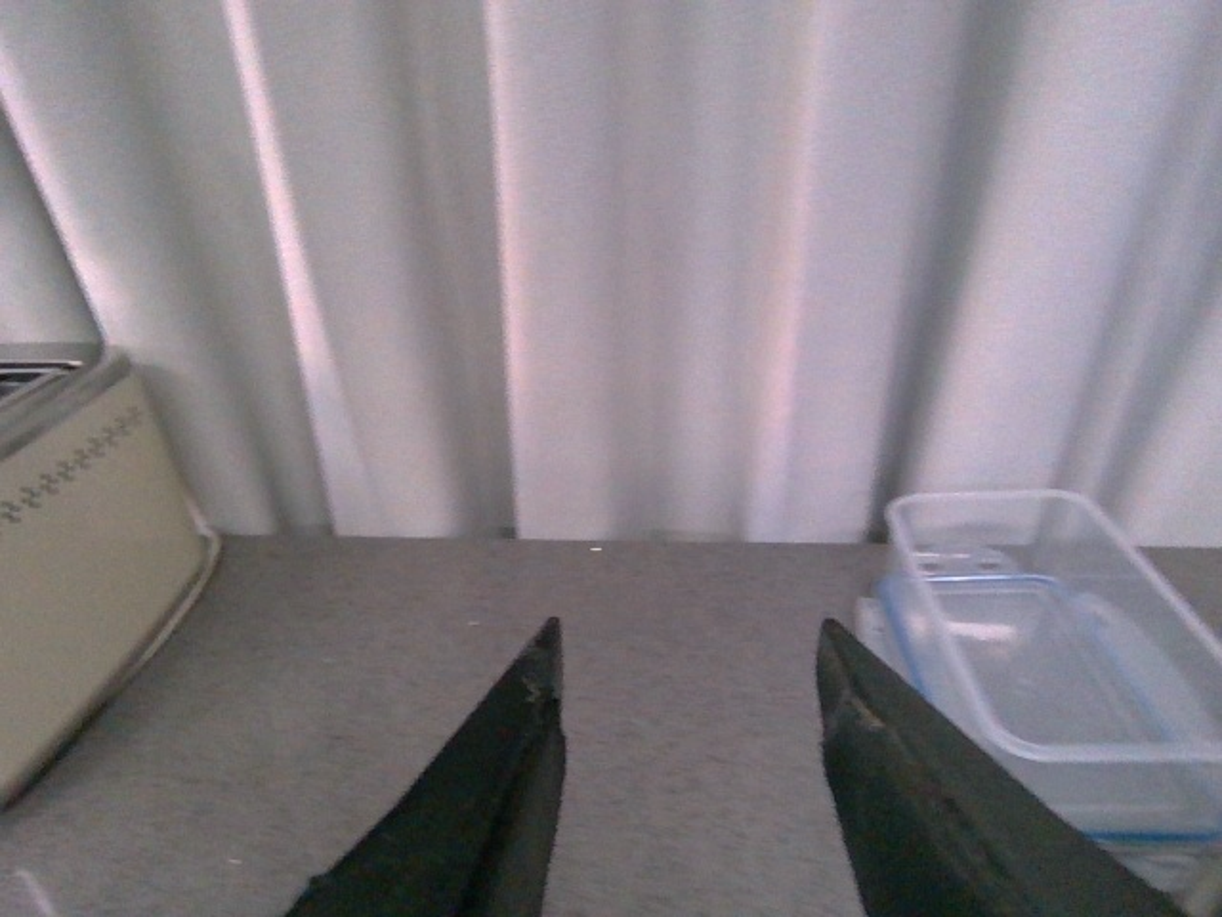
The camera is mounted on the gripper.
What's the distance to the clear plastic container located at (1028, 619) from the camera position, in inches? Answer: 19.1
